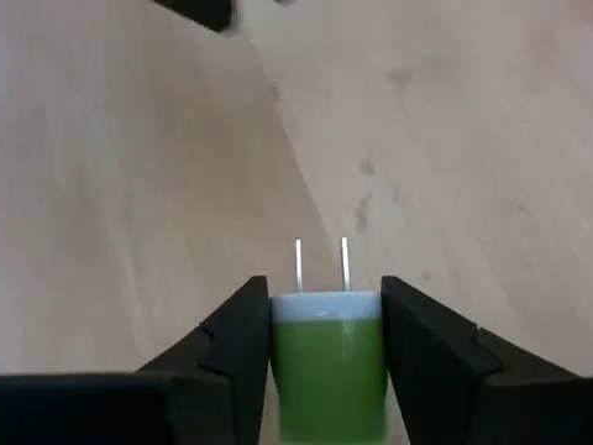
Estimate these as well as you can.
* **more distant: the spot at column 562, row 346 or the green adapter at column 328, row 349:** spot at column 562, row 346
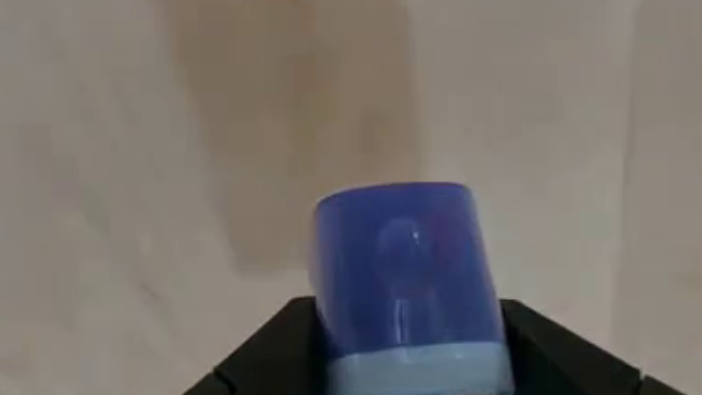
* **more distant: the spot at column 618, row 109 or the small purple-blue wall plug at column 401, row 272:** spot at column 618, row 109
